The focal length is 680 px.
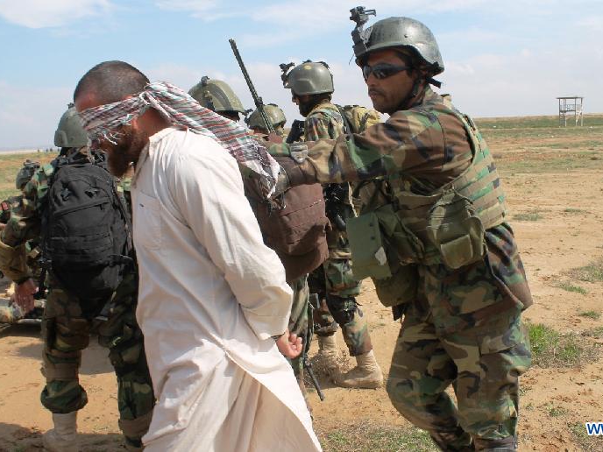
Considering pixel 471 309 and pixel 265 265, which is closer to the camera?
pixel 265 265

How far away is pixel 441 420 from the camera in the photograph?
3.39 metres

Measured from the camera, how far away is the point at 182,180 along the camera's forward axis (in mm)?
2189

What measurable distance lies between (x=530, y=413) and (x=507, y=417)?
1607 mm

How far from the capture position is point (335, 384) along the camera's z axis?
18.0 feet

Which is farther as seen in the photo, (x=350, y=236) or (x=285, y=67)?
(x=285, y=67)

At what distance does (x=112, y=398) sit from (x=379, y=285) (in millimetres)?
3019

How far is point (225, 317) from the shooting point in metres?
2.29

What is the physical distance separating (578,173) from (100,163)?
18414 millimetres

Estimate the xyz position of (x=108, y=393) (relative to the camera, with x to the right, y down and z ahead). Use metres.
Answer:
(-1.55, 1.35, 5.58)

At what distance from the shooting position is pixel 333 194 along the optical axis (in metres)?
5.22

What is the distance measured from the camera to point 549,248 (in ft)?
31.9

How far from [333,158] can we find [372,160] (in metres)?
0.16

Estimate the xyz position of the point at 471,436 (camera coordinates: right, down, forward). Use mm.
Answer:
(861, 1070, 3446)

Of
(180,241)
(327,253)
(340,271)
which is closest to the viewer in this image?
(180,241)

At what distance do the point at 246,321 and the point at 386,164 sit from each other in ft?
3.26

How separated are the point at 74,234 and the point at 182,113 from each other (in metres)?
1.92

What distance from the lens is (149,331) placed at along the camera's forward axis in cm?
232

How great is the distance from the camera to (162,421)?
88.3 inches

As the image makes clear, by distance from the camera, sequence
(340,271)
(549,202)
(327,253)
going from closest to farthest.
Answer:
(327,253) < (340,271) < (549,202)

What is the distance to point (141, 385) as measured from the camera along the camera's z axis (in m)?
3.73

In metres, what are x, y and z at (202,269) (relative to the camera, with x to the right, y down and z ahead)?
(-0.32, 0.14, 2.26)

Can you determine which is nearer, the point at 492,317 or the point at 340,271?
the point at 492,317
